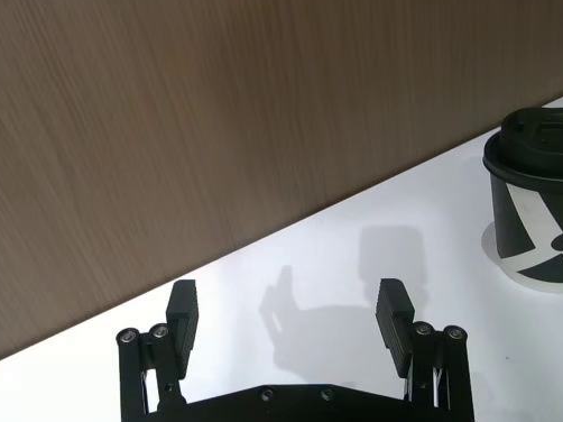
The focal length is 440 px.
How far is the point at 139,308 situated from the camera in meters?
0.38

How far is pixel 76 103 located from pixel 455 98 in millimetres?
382

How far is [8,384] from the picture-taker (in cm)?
32.6

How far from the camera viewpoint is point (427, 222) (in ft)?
1.30

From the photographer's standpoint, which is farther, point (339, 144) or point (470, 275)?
point (339, 144)

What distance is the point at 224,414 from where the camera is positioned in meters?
0.12

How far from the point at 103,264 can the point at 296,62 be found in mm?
236

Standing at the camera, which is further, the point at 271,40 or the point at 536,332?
the point at 271,40

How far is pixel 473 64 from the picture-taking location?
475mm

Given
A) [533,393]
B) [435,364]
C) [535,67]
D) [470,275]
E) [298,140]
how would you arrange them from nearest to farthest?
1. [435,364]
2. [533,393]
3. [470,275]
4. [298,140]
5. [535,67]

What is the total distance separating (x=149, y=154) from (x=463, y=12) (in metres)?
0.34

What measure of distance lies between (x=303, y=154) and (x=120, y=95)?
6.80 inches

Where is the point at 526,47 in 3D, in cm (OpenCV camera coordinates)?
(28.1, -18.7, 50.5)

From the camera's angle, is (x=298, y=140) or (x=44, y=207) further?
(x=298, y=140)

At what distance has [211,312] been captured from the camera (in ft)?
1.14

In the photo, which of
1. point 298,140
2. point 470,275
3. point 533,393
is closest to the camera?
point 533,393

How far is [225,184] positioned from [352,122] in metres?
0.14

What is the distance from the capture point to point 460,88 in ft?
1.58

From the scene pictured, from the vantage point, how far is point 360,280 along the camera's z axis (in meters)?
0.35

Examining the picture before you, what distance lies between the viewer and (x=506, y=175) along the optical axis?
0.879ft

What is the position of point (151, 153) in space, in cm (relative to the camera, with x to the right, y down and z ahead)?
(-10.3, -4.6, 34.7)

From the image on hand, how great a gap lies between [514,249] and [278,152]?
206 mm

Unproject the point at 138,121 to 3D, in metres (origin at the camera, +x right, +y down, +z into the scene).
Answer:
(-0.109, -0.068, 0.332)
